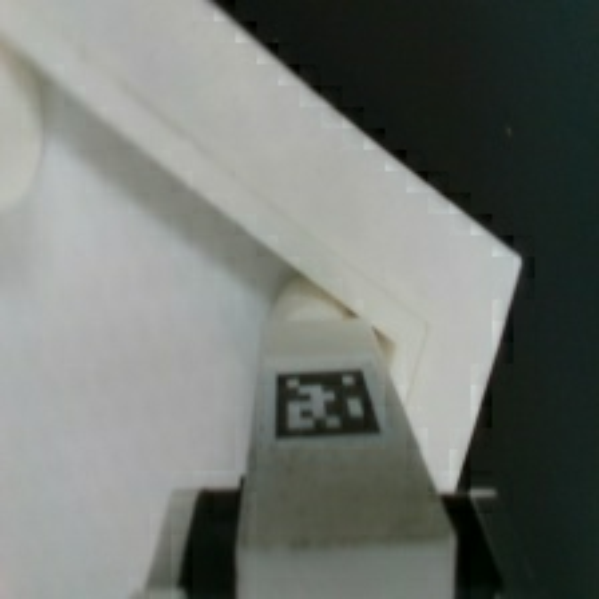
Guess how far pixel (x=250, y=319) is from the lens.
~14.6 cm
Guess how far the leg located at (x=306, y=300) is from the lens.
~12.5 cm
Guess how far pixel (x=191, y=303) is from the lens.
~14.6 cm
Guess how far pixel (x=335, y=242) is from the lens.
~11.7 cm
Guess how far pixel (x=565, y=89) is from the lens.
~14.1 cm
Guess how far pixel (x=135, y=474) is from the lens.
~15.4 cm
